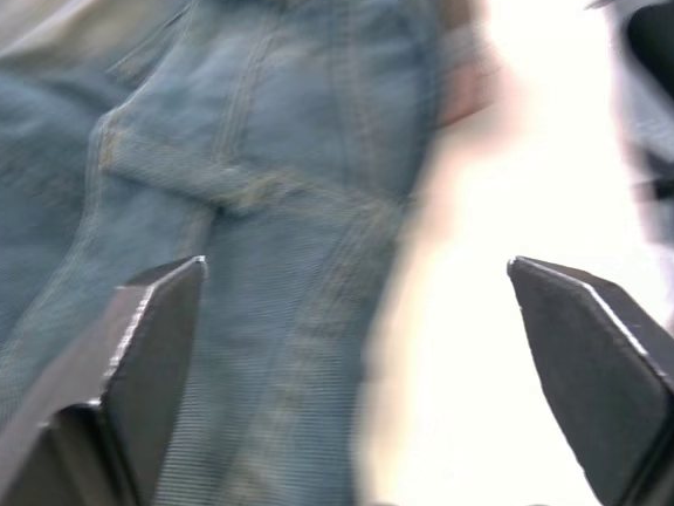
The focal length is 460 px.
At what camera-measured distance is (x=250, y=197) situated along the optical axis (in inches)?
7.31

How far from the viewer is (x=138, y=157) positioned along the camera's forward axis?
18.6 centimetres

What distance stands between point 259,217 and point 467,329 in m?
0.092

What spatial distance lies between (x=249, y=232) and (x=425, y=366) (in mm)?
83

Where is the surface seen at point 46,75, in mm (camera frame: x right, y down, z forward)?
(-137, -83, 209)

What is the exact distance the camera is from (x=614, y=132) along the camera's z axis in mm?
250

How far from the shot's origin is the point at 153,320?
0.071 metres

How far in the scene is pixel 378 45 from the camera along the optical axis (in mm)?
243

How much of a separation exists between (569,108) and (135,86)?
0.758 ft

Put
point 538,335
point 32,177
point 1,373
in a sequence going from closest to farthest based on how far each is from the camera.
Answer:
point 538,335
point 1,373
point 32,177

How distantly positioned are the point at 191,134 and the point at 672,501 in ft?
0.620

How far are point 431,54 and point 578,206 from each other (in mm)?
107

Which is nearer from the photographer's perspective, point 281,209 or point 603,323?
point 603,323

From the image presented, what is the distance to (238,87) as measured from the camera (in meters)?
0.212

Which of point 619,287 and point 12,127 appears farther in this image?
point 12,127

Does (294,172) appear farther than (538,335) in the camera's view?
Yes

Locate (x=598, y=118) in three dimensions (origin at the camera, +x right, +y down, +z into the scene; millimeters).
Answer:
(144, -74, 255)

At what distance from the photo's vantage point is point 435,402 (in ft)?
0.528

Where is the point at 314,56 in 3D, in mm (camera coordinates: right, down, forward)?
(-12, -100, 232)

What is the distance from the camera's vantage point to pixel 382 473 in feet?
0.480

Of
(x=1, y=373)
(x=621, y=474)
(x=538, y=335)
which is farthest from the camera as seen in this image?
(x=1, y=373)

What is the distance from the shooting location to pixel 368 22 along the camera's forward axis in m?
0.251

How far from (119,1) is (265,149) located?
0.147m
